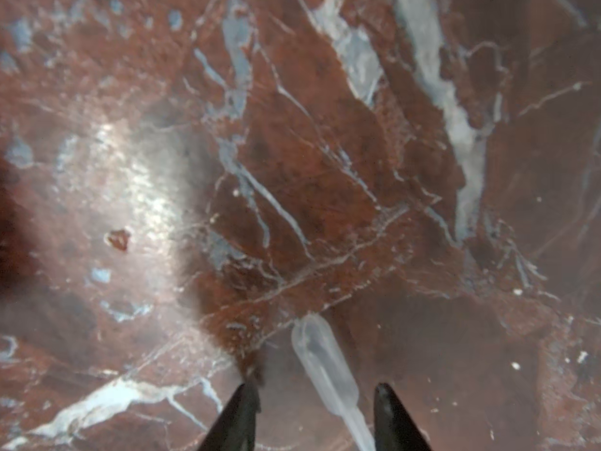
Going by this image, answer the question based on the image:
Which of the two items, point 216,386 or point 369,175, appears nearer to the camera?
point 369,175

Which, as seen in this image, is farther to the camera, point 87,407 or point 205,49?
point 87,407

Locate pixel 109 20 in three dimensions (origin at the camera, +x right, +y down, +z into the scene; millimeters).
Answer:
(-36, -36, 62)

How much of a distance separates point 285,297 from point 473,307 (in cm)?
5.9

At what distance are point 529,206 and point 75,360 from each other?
131 millimetres

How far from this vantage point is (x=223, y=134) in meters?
0.072

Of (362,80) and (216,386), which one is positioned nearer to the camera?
(362,80)

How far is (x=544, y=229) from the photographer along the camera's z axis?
0.296 feet

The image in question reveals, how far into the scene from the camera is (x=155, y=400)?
102 mm

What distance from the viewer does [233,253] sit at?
3.30 inches

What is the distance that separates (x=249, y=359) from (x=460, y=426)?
8.6cm

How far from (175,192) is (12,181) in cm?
3.3

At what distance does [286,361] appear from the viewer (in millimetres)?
100

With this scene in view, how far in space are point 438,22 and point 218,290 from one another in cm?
7.9

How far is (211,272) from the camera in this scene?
8.6 centimetres

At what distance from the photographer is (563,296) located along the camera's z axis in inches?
4.00

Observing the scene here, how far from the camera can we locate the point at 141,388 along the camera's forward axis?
9.9 cm

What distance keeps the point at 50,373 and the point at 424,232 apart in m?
0.109

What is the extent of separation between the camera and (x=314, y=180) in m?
0.078

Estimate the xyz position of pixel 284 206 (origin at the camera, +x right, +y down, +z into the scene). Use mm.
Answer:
(-4, -5, 80)

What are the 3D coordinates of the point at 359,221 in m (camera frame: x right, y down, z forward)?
(0.015, -0.001, 0.084)
